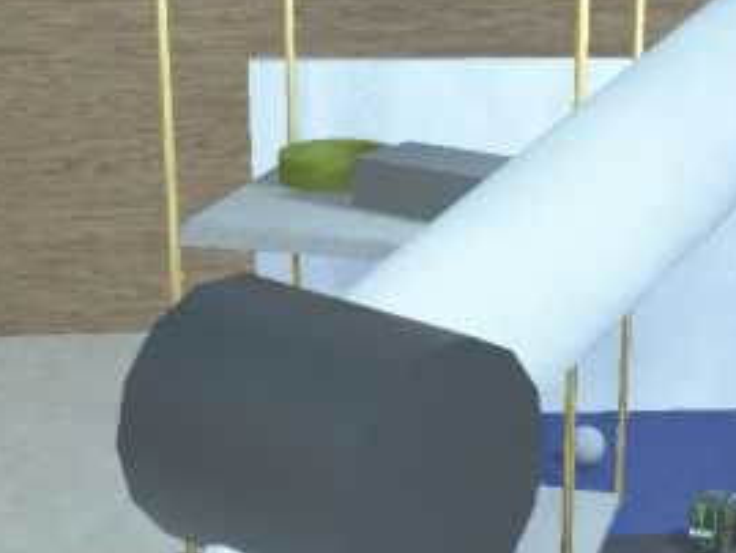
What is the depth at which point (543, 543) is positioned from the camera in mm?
1454

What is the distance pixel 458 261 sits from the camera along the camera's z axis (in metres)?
0.564

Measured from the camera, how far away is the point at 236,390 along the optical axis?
0.516 meters

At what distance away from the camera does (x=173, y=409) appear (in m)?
0.529

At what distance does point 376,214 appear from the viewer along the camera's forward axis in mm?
1345

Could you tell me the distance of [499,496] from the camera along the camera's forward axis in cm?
53.2
